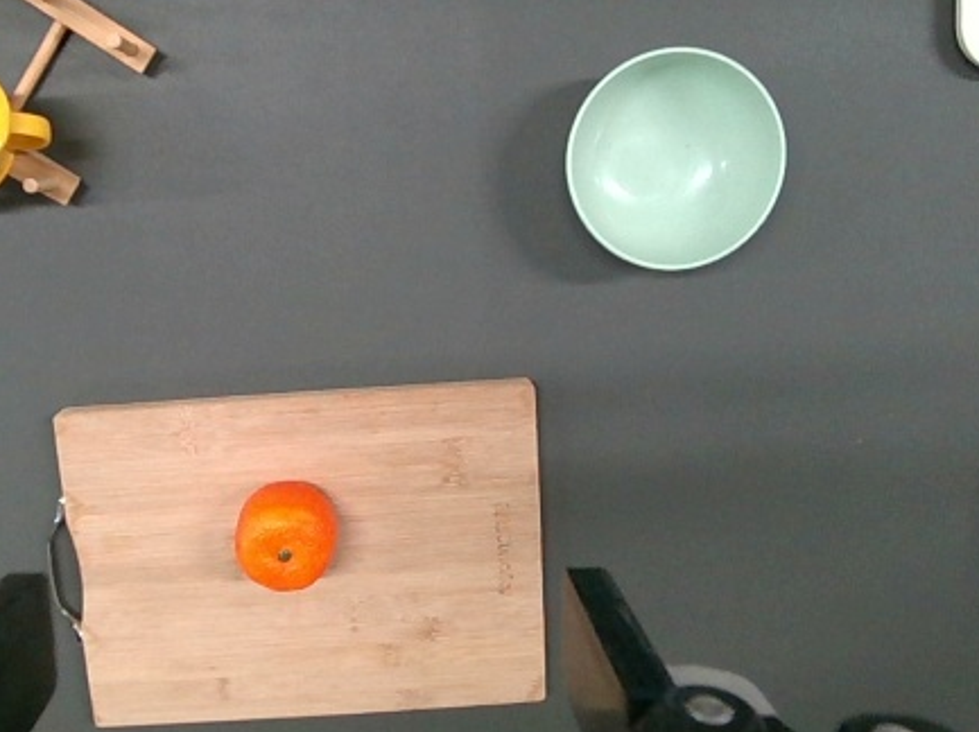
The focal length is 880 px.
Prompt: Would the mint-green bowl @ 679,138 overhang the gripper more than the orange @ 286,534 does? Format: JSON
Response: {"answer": "yes"}

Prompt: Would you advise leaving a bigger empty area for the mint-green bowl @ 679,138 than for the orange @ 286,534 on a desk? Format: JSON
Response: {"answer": "yes"}

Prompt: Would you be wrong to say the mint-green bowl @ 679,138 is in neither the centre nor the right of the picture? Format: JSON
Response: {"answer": "yes"}

